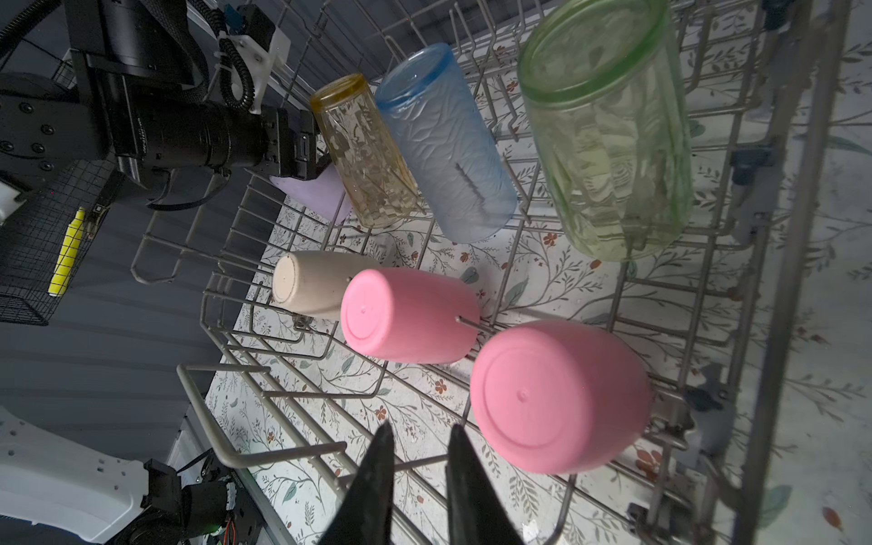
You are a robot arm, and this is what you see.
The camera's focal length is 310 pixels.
For the fingertips to be even with the beige cup @ 313,275, the arm must advance 0.19 metres.
Straight-line range from the fingertips to the pink cup @ 404,307: 0.12 metres.
Relative to the gripper, the beige cup @ 313,275 is on the left.
